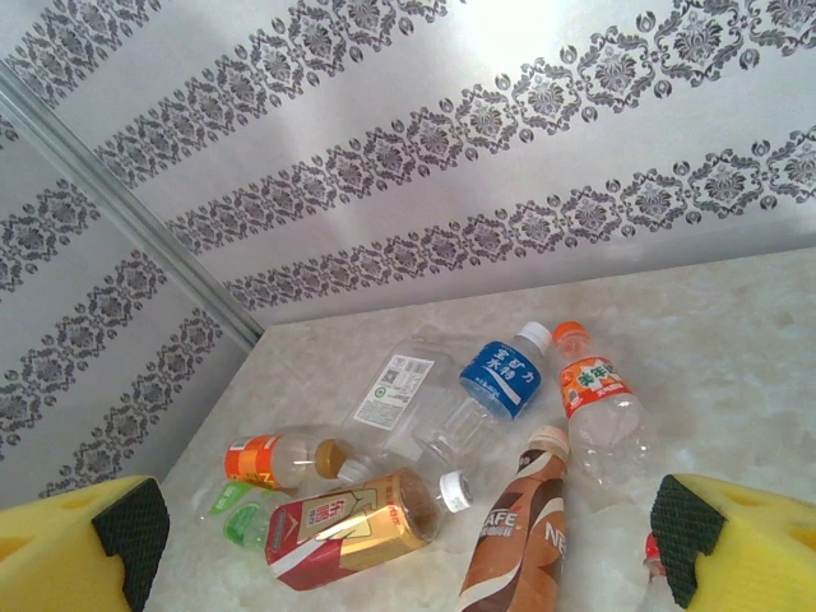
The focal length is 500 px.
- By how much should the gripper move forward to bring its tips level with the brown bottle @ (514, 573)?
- 142 millimetres.
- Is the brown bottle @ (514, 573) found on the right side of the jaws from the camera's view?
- Yes.
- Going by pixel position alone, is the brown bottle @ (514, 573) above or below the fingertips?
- Below.
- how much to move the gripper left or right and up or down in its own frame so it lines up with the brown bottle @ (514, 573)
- 67 millimetres right, then 212 millimetres down.
